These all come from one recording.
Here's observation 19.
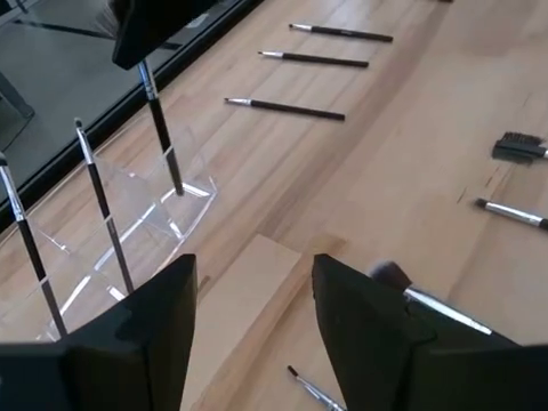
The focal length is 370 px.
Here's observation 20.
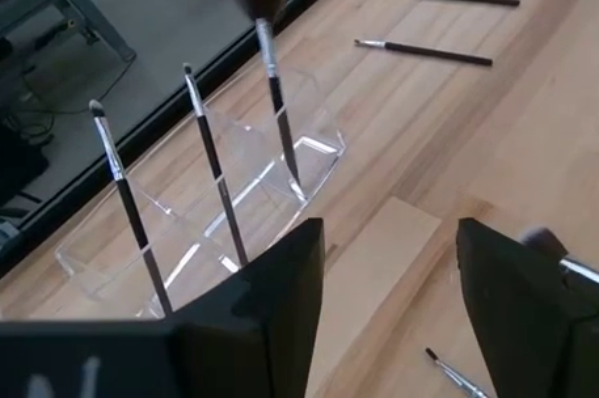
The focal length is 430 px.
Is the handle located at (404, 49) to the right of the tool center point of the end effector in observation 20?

yes

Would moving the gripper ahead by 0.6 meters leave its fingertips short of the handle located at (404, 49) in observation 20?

no

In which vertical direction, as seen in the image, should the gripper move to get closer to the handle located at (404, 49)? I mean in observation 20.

up

